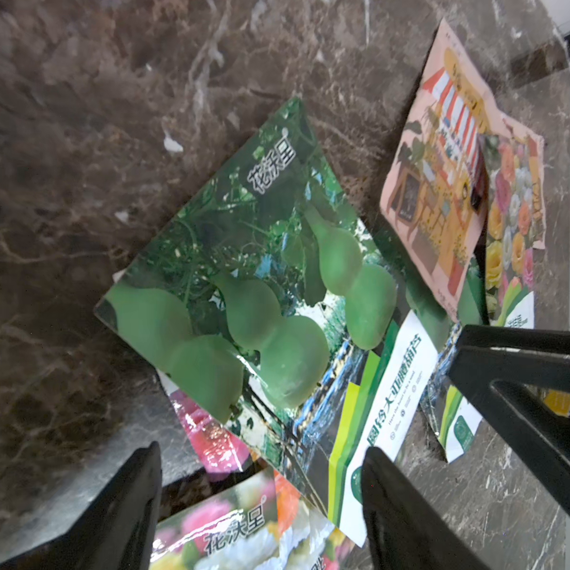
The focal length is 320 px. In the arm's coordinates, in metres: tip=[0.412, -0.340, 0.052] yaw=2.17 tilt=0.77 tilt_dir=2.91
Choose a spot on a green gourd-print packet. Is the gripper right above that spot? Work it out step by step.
Green gourd-print packet: pixel (261, 299)
Spot straight below the gripper: (206, 427)
Offset right in the picture ~ 0.023 m
Offset up in the picture ~ 0.046 m
Picture right, in the arm's axes = (cos(yaw), sin(yaw)) = (cos(2.17), sin(2.17)) = (-0.564, 0.826)
Picture up, in the arm's axes = (-sin(yaw), cos(yaw)) = (-0.826, -0.564)
Move = offset right * picture right + offset up * picture up = 0.023 * (-0.564, 0.826) + 0.046 * (-0.826, -0.564) = (-0.051, -0.007) m
New position = tip + move = (0.412, -0.340) + (-0.051, -0.007) = (0.361, -0.347) m
Length of the move = sqrt((-0.051)**2 + (-0.007)**2) = 0.051 m
Lined up (within 0.02 m)? 0.051 >= 0.02, so no
